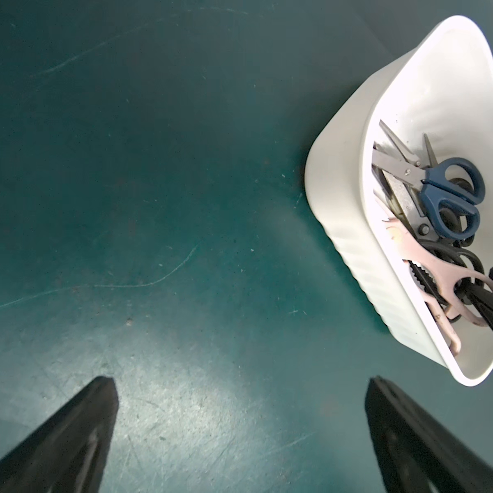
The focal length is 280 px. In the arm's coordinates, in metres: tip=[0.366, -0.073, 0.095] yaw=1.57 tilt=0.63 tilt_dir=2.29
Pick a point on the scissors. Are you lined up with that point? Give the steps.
Scissors: at (442, 194)
Where the gripper would land, going straight down: (177, 320)
Offset right in the picture ~ 0.206 m
Offset up in the picture ~ 0.075 m
Picture right, in the arm's axes = (cos(yaw), sin(yaw)) = (cos(1.57), sin(1.57)) = (0.001, 1.000)
Picture up, in the arm's axes = (-sin(yaw), cos(yaw)) = (-1.000, 0.001)
Move = offset right * picture right + offset up * picture up = 0.206 * (0.001, 1.000) + 0.075 * (-1.000, 0.001) = (-0.075, 0.206) m
Goal = tip + move = (0.366, -0.073) + (-0.075, 0.206) = (0.291, 0.133) m
Distance to move = sqrt((-0.075)**2 + 0.206**2) = 0.219 m
Lined up (within 0.02 m)? 0.219 >= 0.02, so no
